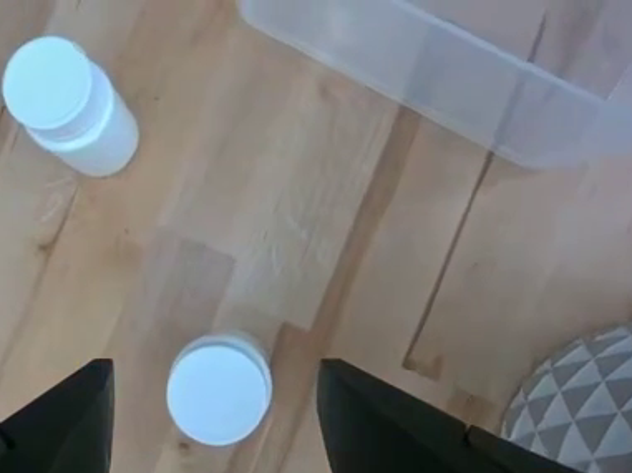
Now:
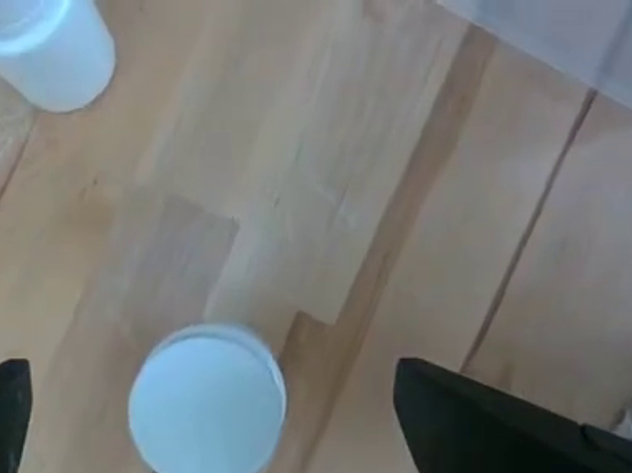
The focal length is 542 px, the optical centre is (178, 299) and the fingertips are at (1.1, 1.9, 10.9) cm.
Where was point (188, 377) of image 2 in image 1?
[207, 374]
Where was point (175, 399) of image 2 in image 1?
[199, 388]
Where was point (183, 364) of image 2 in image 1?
[202, 366]
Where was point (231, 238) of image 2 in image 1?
[230, 269]
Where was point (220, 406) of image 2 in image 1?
[229, 392]
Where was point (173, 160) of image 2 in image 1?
[185, 211]
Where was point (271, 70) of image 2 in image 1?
[255, 142]
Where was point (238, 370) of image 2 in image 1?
[238, 369]
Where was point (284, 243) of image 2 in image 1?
[270, 271]
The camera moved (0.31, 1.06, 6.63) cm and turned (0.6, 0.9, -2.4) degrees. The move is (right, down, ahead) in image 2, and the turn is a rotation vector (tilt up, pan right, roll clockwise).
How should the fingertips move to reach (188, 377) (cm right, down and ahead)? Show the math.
Match in image 1: (207, 374)
Lens distortion: small
Without the rotation = (207, 374) rotated by (-0.6, -0.9, 2.4) degrees = (195, 381)
Disparity in x = 195 - 188 = 7 px, too small to triangulate
Estimated depth: about 12.1 cm
Right of the camera = (x - centre x) * depth / focal length = (188 - 178) * 12.1 / 542 = 0.2 cm
Down from the camera = (y - centre y) * depth / focal length = (377 - 299) * 12.1 / 542 = 1.7 cm
From the fingertips = (right, down, depth) - fingertips = (0.2, 1.7, 12.1) - (1.1, 1.9, 10.9) = (-0.9, -0.2, 1.2) cm
Between the fingers? maybe
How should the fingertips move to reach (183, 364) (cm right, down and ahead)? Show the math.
Match in image 1: (202, 366)
Lens distortion: small
Without the rotation = (202, 366) rotated by (-0.6, -0.9, 2.4) degrees = (191, 373)
Disparity in y = 373 - 364 = 9 px, too small to triangulate
Estimated depth: about 12.1 cm
Right of the camera = (x - centre x) * depth / focal length = (183 - 178) * 12.1 / 542 = 0.1 cm
Down from the camera = (y - centre y) * depth / focal length = (364 - 299) * 12.1 / 542 = 1.5 cm
From the fingertips = (right, down, depth) - fingertips = (0.1, 1.5, 12.1) - (1.1, 1.9, 10.9) = (-1.0, -0.4, 1.2) cm
Between the fingers? maybe
